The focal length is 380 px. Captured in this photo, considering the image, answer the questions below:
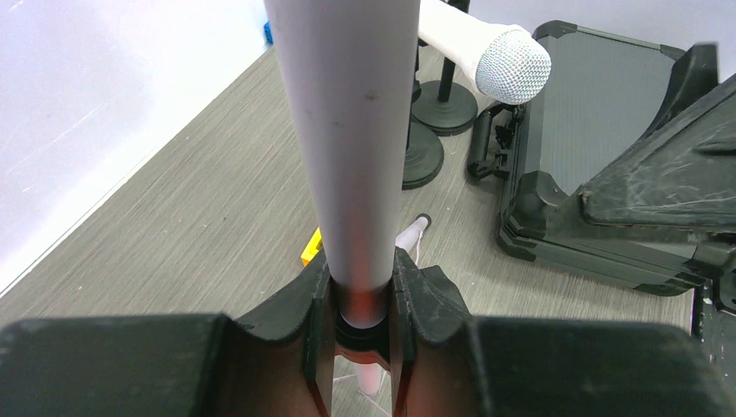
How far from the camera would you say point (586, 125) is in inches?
16.30

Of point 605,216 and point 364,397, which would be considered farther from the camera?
point 364,397

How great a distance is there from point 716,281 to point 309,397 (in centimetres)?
53.2

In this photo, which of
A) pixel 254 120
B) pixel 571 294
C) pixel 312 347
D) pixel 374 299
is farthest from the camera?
pixel 254 120

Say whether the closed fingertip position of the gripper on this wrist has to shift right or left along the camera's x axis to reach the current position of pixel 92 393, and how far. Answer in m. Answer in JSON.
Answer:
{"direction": "left", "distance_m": 0.019}

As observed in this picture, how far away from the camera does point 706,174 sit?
0.11 metres

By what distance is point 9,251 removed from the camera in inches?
17.19

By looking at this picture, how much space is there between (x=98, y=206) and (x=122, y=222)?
0.05 m

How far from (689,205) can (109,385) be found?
14.0 centimetres

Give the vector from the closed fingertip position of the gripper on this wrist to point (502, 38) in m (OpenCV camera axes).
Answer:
(0.092, -0.131, 0.096)

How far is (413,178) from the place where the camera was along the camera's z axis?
49.6 cm

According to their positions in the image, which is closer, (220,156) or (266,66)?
(220,156)

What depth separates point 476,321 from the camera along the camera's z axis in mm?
41

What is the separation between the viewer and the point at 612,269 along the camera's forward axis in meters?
0.39

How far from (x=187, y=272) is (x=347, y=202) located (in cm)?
42.9

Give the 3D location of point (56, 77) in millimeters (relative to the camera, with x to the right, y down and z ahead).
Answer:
(-350, -148, 418)

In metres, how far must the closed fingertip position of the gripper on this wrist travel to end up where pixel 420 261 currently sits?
0.31

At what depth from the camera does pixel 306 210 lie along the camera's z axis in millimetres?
488

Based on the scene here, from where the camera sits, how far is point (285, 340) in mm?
59

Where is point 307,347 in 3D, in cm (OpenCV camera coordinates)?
(-1.3, 3.0, 8.1)

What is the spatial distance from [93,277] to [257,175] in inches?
9.03

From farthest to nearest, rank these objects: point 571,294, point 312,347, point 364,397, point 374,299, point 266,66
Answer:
point 266,66 → point 571,294 → point 364,397 → point 374,299 → point 312,347

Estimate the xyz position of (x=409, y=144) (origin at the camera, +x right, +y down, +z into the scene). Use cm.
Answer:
(5.7, -9.0, 52.1)

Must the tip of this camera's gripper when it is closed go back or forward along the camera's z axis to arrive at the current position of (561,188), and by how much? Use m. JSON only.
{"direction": "forward", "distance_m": 0.218}

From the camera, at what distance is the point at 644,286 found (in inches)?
15.81

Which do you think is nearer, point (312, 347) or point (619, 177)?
point (312, 347)

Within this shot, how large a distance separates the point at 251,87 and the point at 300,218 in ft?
0.90
